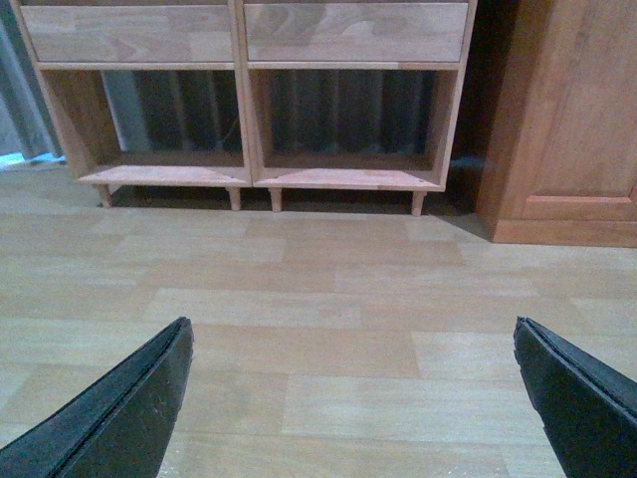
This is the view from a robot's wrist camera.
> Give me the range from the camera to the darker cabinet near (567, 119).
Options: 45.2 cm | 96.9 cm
96.9 cm
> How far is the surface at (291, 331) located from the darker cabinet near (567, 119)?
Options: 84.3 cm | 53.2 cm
84.3 cm
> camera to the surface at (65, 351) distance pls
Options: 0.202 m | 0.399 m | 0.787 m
0.787 m
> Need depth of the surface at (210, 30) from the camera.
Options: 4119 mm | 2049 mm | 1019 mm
1019 mm
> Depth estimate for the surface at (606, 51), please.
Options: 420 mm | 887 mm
887 mm
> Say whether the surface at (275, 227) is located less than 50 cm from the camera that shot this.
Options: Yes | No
No
